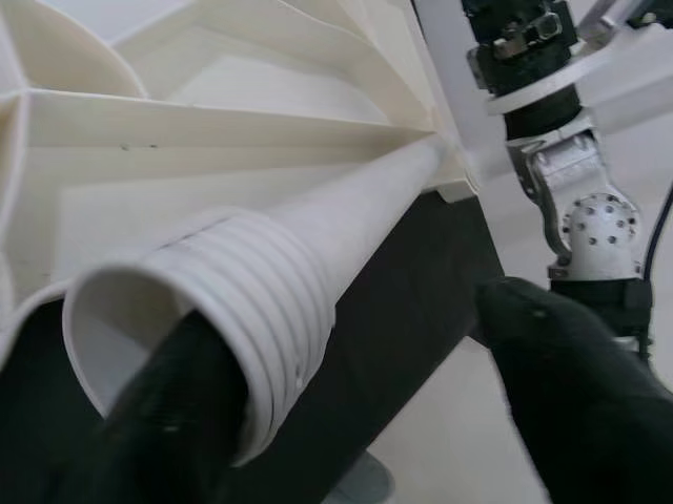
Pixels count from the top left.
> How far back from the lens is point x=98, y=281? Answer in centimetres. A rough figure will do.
7 cm
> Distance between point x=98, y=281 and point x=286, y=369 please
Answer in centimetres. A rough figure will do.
4 cm
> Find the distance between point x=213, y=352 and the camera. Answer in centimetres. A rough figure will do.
6 cm
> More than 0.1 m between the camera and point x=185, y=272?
no
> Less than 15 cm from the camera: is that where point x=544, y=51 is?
no
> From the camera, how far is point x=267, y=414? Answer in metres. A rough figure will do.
0.07 m
